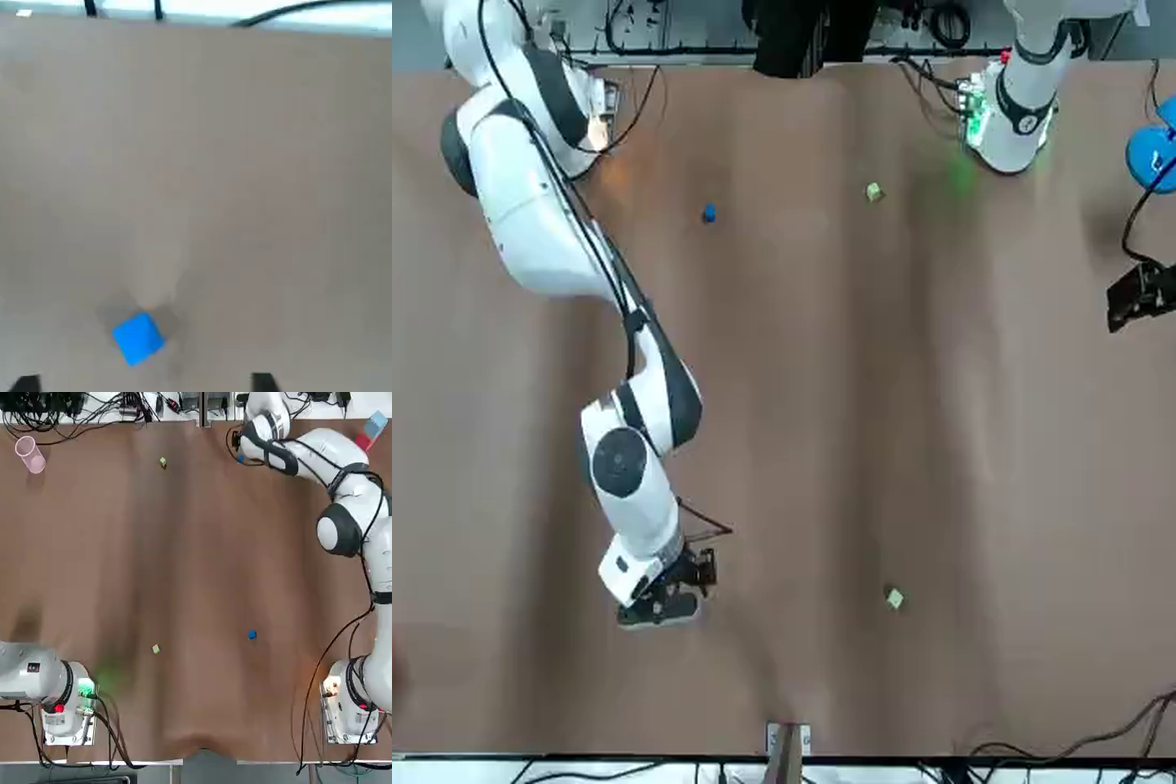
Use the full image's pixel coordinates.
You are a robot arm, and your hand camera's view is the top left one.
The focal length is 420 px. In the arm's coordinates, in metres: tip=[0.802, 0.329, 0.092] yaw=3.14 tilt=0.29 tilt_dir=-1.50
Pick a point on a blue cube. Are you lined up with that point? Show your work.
Blue cube: at (138, 336)
Spot straight below the gripper: (161, 358)
Gap right in the image ≈ -0.011 m
Gap up in the image ≈ 0.013 m
Image right, in the arm's axes = (cos(yaw), sin(yaw)) = (cos(3.14), sin(3.14)) = (-1.000, 0.002)
Image up, in the arm's axes = (-sin(yaw), cos(yaw)) = (-0.002, -1.000)
Move = gap right × image right + gap up × image up = -0.011 × (-1.000, 0.002) + 0.013 × (-0.002, -1.000) = (0.011, -0.013) m
New position = tip + move = (0.802, 0.329) + (0.011, -0.013) = (0.813, 0.316) m
Distance to move = √(0.011² + (-0.013)²) = 0.017 m
Lined up (within 0.02 m)? 0.017 < 0.02, so yes
